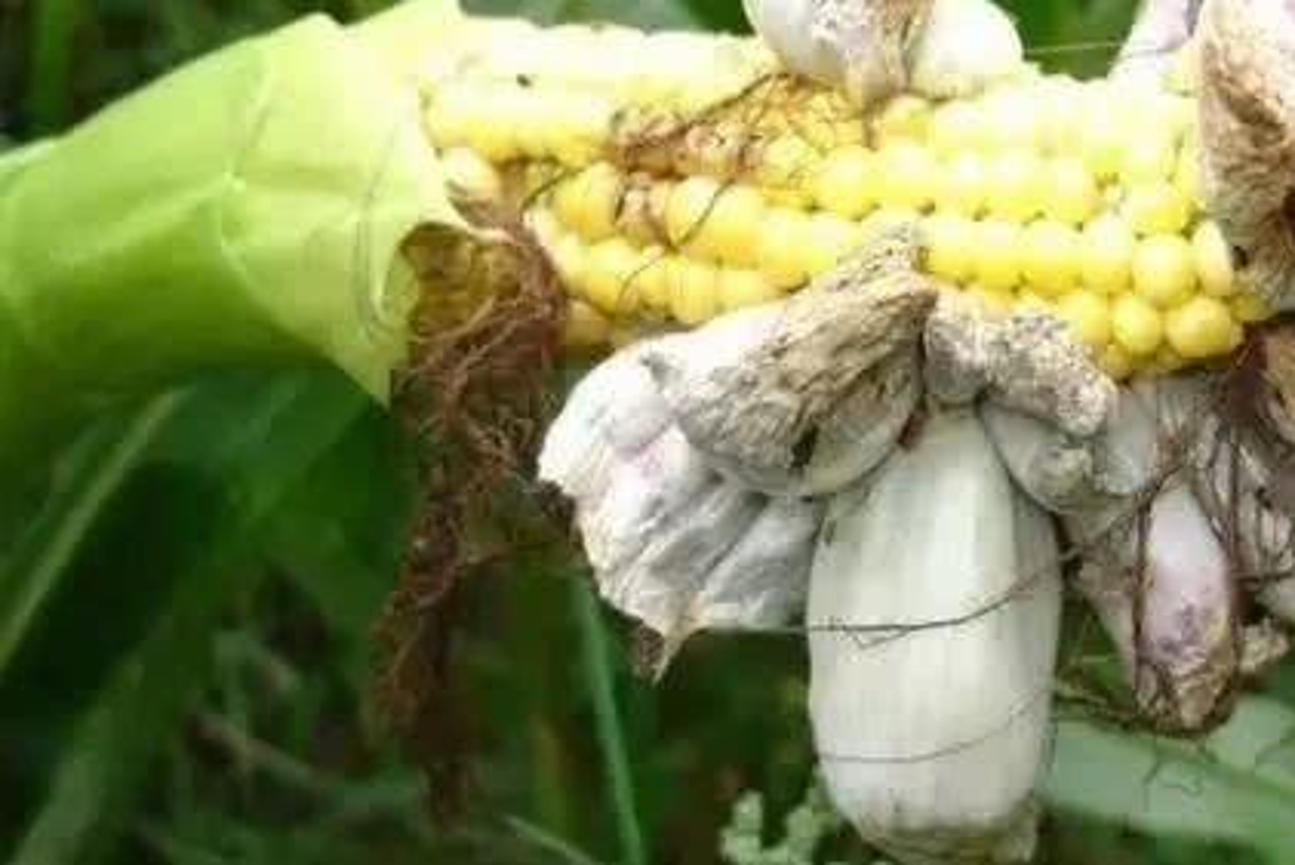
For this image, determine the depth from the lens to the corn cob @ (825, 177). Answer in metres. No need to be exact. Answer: 0.71
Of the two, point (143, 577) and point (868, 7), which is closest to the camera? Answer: point (868, 7)
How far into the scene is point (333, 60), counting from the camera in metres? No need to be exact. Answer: 0.77
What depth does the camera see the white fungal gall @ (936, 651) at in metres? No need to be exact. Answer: 0.67
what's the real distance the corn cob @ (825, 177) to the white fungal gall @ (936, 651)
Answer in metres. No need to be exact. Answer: 0.08
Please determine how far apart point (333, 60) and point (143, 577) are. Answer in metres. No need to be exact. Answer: 0.23
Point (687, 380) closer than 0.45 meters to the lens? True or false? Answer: False.
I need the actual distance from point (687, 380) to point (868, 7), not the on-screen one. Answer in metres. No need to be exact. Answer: 0.07
